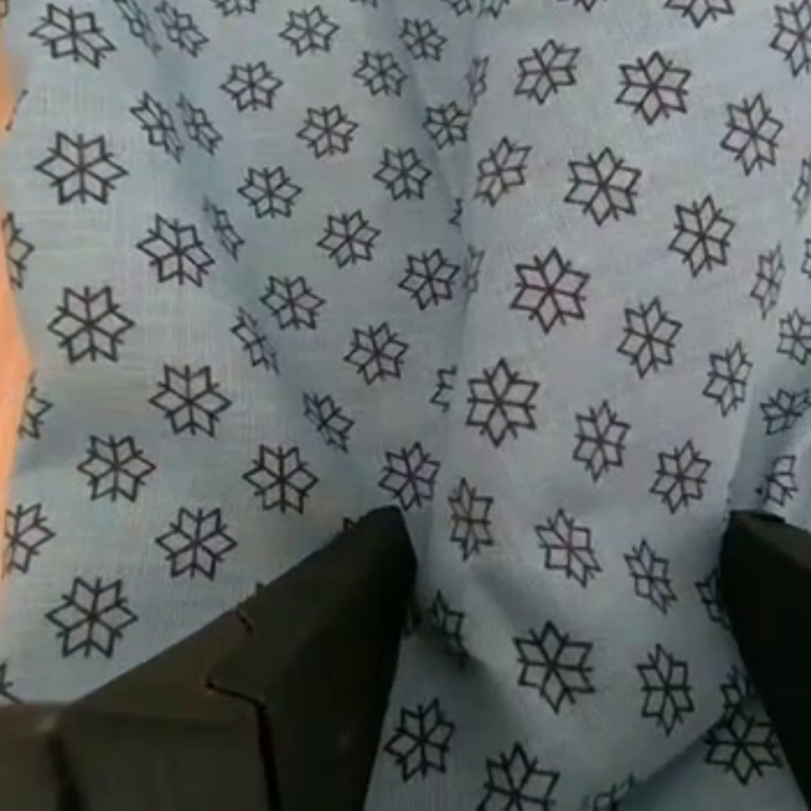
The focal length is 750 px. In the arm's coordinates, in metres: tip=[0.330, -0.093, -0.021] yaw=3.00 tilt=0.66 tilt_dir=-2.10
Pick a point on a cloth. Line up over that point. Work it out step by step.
Cloth: at (619, 325)
Where the gripper would land: (555, 533)
Gap right in the picture ≈ 0.003 m
Gap up in the picture ≈ 0.026 m
Picture right, in the arm's axes = (cos(yaw), sin(yaw)) = (cos(3.00), sin(3.00)) = (-0.990, 0.141)
Picture up, in the arm's axes = (-sin(yaw), cos(yaw)) = (-0.141, -0.990)
Move = gap right × picture right + gap up × picture up = 0.003 × (-0.990, 0.141) + 0.026 × (-0.141, -0.990) = (-0.007, -0.025) m
Target = tip + move = (0.330, -0.093) + (-0.007, -0.025) = (0.323, -0.118) m
Distance to move = √((-0.007)² + (-0.025)²) = 0.026 m
Lined up already (within 0.02 m)? 0.026 ≥ 0.02, so no
